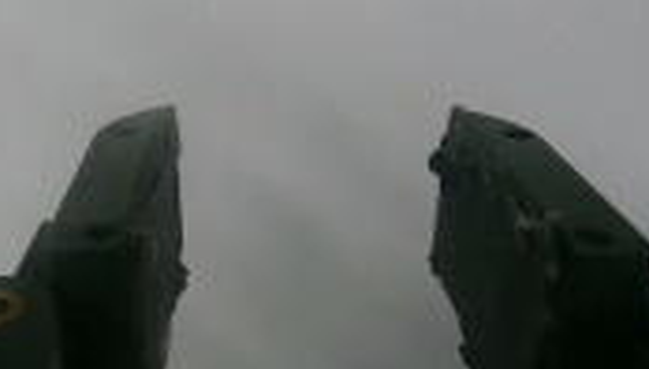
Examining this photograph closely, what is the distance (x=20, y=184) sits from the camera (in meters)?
0.175

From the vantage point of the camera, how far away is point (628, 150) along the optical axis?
0.183 metres

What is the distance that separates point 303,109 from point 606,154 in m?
0.066

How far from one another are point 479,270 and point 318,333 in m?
0.075

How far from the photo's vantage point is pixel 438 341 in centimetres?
16.4

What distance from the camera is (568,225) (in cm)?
7.9

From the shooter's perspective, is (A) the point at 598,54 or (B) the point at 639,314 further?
(A) the point at 598,54

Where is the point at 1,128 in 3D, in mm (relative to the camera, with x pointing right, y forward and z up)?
(-75, 181, 13)

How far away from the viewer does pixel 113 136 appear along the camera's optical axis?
0.095m

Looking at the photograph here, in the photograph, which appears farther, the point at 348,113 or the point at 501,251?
the point at 348,113

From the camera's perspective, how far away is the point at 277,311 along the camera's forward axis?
16.5 centimetres

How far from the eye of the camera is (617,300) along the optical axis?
7.7 cm

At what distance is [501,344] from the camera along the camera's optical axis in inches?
3.41

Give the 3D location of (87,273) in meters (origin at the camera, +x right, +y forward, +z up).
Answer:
(-0.022, 0.073, -0.008)

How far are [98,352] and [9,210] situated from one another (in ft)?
0.359

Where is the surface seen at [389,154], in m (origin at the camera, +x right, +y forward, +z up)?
(0.014, 0.181, 0.007)

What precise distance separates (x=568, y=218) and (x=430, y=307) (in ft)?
0.291

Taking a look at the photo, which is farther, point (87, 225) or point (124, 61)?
point (124, 61)

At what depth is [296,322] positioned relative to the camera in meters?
0.164

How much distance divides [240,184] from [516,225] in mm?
101
